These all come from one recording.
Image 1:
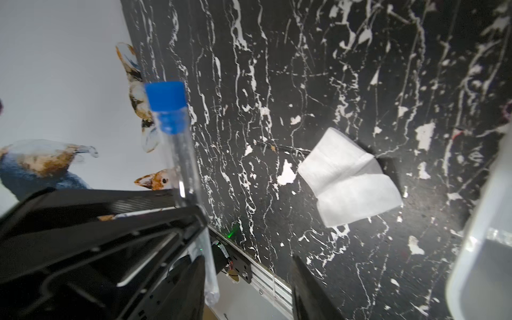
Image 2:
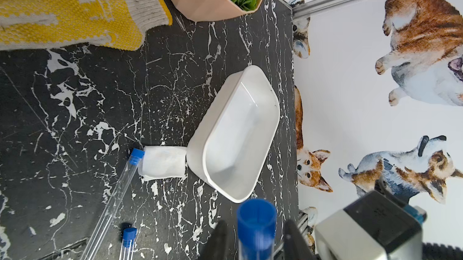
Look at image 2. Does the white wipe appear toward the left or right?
left
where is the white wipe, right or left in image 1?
right
